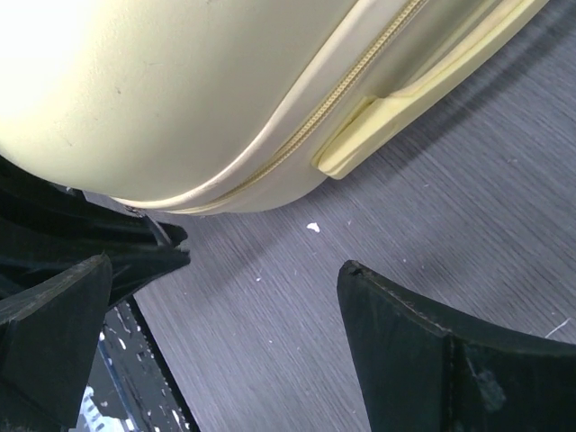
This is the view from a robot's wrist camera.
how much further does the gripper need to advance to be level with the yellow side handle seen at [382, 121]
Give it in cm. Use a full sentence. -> The yellow side handle seen at [382, 121] lies ahead of the gripper tips, along the gripper axis, by 6.5 cm.
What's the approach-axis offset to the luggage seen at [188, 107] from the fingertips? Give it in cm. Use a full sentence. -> The gripper's remaining advance to be level with the luggage seen at [188, 107] is 3.7 cm.
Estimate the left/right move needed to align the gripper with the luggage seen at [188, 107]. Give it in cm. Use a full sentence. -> The left-right offset of the luggage seen at [188, 107] with respect to the end effector is 1.2 cm left.
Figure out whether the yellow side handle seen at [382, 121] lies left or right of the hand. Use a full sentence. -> The lateral correction needed for the yellow side handle seen at [382, 121] is to the right.
